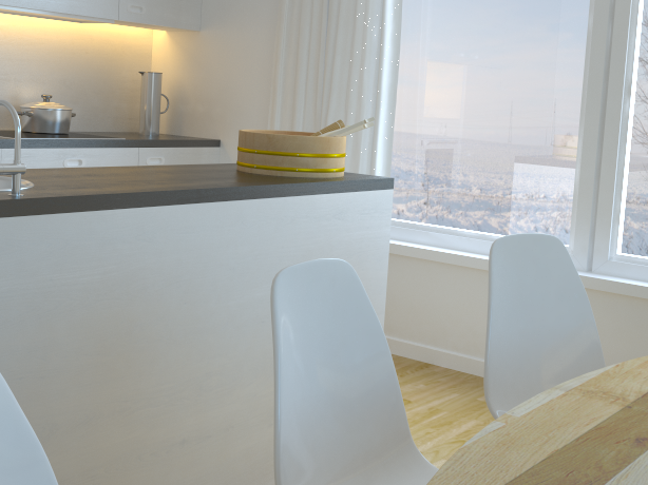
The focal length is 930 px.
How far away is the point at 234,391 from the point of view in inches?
109

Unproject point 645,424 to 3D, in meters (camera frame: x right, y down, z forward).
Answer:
(0.51, 0.29, 1.53)

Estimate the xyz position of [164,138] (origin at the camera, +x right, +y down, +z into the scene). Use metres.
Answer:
(-0.85, -0.55, 4.92)

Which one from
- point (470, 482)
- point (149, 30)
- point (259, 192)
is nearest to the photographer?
point (470, 482)

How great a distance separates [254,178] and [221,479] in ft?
2.96

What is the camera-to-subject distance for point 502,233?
169 inches

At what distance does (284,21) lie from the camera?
4.72 meters

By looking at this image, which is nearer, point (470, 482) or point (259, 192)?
point (470, 482)

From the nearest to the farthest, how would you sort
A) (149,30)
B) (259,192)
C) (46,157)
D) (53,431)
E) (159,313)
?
1. (53,431)
2. (159,313)
3. (259,192)
4. (46,157)
5. (149,30)

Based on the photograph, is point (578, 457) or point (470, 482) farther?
point (578, 457)

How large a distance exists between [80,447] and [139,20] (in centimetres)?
303

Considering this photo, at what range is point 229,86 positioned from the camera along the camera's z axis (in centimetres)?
509

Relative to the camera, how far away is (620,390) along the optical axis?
5.58 ft

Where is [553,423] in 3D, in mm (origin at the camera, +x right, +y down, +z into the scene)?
(360, 283, 1501)

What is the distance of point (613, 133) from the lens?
391cm

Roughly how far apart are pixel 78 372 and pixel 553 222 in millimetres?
2493

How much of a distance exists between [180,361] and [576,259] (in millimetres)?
2121

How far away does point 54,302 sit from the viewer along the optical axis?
2.18 m

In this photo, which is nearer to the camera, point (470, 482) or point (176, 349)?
point (470, 482)

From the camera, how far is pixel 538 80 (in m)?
4.12

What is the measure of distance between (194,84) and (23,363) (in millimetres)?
3322

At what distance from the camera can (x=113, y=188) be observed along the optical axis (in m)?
2.39

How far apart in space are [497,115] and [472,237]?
578 millimetres
